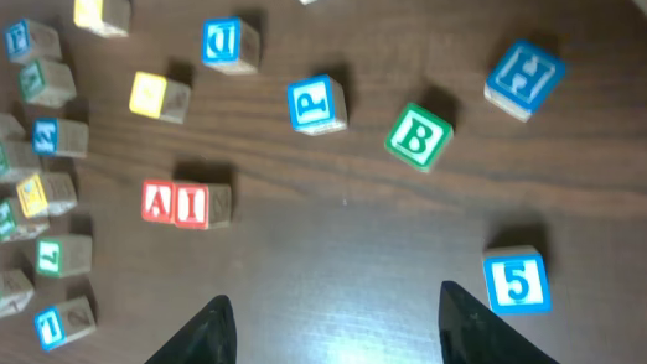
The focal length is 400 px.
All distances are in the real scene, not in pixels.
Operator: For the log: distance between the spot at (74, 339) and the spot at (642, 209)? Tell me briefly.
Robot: It's about 43.1 centimetres.
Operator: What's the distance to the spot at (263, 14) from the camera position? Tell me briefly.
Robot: Maybe 30.4 centimetres.
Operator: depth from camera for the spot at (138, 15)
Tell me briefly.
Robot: Roughly 34.6 centimetres from the viewpoint.
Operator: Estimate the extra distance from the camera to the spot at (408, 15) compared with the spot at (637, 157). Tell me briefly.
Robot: 4.4 centimetres, approximately.
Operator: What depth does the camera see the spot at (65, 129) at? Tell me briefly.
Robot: Its depth is about 34.3 centimetres.
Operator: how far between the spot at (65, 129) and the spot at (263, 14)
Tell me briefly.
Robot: About 19.9 centimetres, straight-line.
